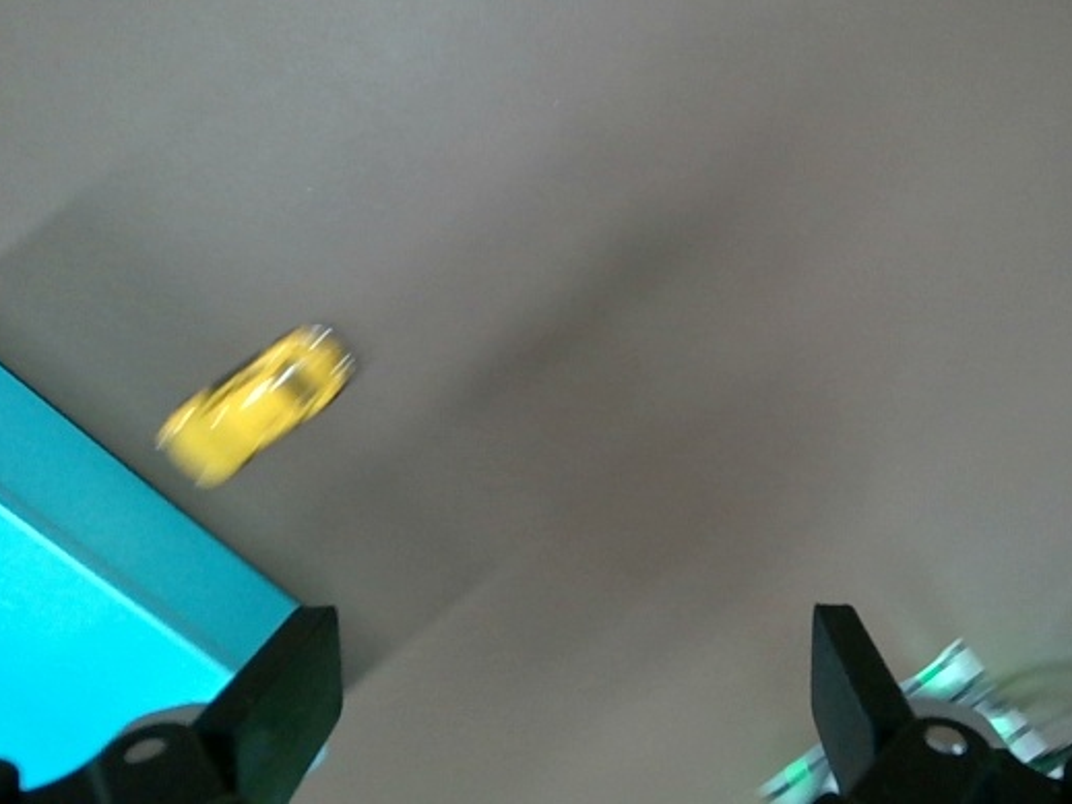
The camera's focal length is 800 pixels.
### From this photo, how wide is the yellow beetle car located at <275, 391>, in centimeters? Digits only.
4.6

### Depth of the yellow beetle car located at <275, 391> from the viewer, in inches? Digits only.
18.3

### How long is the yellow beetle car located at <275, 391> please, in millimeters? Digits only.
125

